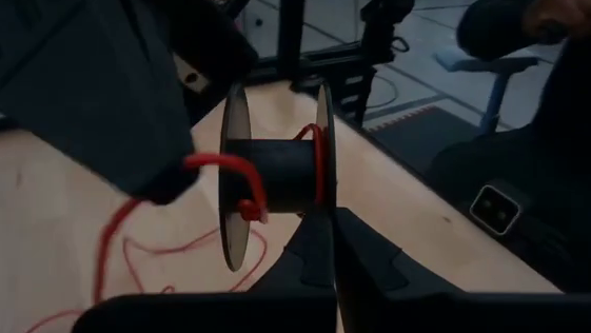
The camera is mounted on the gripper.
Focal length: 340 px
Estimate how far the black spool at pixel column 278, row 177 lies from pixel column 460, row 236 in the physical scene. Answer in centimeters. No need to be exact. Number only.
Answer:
32
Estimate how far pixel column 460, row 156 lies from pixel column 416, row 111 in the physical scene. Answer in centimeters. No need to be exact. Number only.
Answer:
165
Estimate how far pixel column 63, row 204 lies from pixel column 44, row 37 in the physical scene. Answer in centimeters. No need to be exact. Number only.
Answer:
35
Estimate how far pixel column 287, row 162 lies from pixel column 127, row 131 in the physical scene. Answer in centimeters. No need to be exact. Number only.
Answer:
6
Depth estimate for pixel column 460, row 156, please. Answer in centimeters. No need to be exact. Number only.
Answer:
73
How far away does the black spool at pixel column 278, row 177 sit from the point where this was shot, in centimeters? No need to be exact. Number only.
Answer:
12
